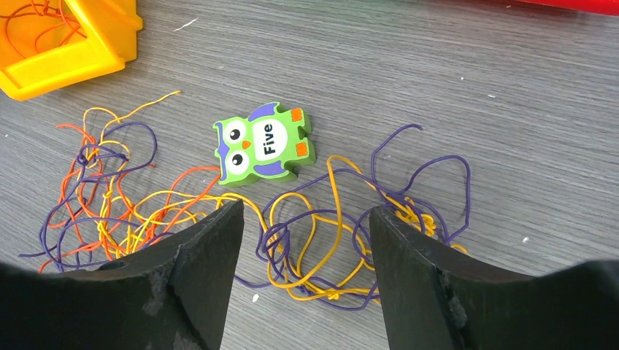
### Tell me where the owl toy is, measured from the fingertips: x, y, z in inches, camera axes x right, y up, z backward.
(-1.1, 1.4, -2.7)

